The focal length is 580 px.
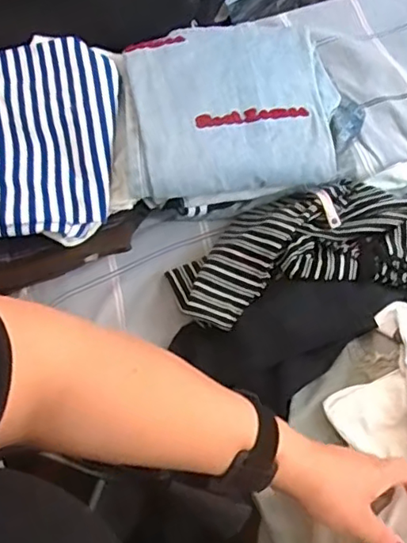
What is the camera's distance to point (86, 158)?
30.17 inches

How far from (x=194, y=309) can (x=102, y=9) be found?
0.48 metres

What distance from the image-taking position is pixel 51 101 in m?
0.77

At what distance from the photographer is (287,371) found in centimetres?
66.0

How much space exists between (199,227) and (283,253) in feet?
0.53

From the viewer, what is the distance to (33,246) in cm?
78.6

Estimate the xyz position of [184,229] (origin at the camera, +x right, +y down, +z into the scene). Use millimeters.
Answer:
(-29, -63, 872)

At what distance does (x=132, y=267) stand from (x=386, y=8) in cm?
63.7

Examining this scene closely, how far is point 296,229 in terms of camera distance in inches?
30.65

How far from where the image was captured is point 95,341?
34.5cm

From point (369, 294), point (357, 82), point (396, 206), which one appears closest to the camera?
point (369, 294)

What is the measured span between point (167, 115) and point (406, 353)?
0.42 metres

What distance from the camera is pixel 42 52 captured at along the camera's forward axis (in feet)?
2.60

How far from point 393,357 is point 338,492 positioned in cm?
24.2

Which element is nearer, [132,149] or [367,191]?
[132,149]

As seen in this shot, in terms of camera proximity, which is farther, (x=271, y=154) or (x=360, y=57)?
(x=360, y=57)

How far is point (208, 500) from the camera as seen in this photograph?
44.8cm

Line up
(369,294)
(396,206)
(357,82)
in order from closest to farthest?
(369,294), (396,206), (357,82)

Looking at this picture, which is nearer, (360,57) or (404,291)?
(404,291)

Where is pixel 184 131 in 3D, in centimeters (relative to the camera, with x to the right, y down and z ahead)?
(-2.4, -18.5, 76.0)

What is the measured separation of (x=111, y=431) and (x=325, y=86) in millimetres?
620

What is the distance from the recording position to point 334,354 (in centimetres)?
67.0

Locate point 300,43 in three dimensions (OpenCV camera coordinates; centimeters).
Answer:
(13.9, -32.7, 81.6)
